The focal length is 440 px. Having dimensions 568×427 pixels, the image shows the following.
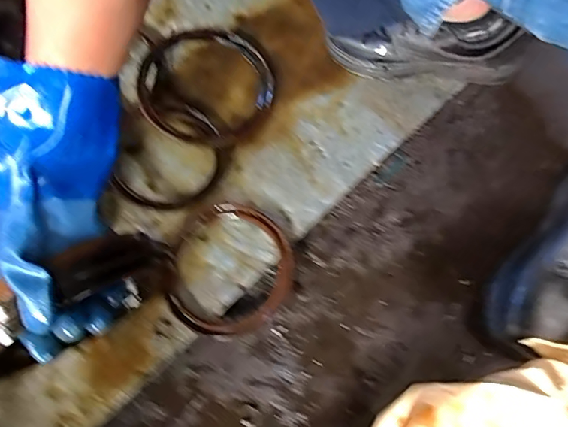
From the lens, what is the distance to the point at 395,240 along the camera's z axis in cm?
55.9

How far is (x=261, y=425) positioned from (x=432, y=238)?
30.8cm

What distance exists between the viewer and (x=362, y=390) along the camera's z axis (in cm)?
51.9

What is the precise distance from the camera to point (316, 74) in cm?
63.2

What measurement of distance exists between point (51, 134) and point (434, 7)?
288mm

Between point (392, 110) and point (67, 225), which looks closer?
point (67, 225)

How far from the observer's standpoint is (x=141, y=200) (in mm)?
539

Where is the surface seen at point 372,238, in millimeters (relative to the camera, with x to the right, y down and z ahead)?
(113, 32, 562)

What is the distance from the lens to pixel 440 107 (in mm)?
606

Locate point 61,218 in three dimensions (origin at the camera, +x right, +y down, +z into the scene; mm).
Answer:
(-177, 4, 349)

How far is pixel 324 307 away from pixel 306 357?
0.210 feet

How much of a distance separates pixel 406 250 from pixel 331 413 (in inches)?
8.46

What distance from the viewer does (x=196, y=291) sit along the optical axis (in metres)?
0.56

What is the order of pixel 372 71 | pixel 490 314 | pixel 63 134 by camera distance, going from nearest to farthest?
pixel 63 134 < pixel 490 314 < pixel 372 71

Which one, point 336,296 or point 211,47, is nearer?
point 336,296

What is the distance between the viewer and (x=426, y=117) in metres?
0.60

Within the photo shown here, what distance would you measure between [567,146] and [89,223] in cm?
59.9

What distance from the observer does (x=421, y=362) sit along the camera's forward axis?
0.53 meters

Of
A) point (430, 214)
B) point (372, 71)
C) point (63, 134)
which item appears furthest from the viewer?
point (372, 71)

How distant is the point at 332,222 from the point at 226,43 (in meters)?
0.30

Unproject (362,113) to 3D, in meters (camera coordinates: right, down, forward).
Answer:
(0.110, -0.140, 0.614)

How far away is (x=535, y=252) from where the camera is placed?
50.9 cm

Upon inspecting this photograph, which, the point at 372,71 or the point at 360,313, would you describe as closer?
the point at 360,313
